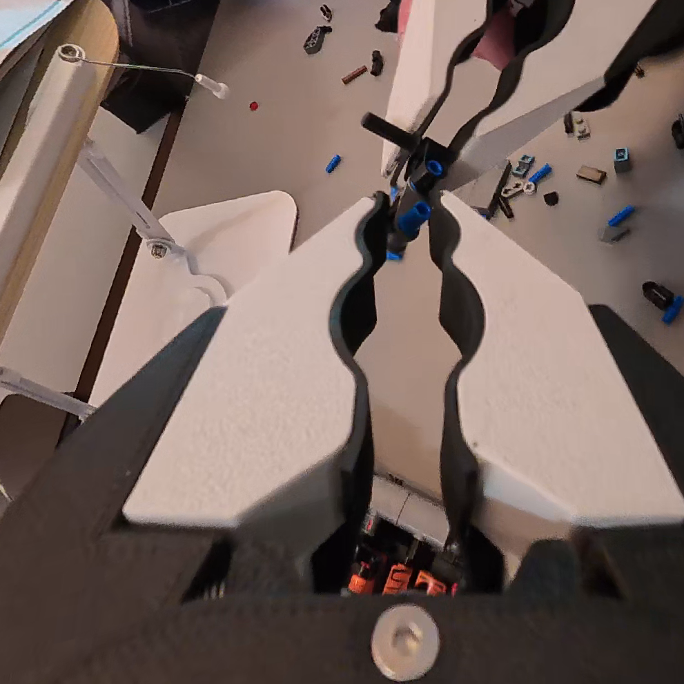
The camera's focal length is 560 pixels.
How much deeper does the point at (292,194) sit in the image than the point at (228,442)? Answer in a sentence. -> The distance from the camera to the point at (292,194) exceeds that to the point at (228,442) by 14.4 in.
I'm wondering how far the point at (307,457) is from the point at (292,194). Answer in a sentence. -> From the point at (292,194) to the point at (307,457) it is 15.6 in.
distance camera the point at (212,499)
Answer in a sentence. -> The photo places the point at (212,499) at a depth of 2.8 in.
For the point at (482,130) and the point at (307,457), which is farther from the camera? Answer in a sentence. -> Of the point at (482,130) and the point at (307,457), the more remote from the camera is the point at (482,130).
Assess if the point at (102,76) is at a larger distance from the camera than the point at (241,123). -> no
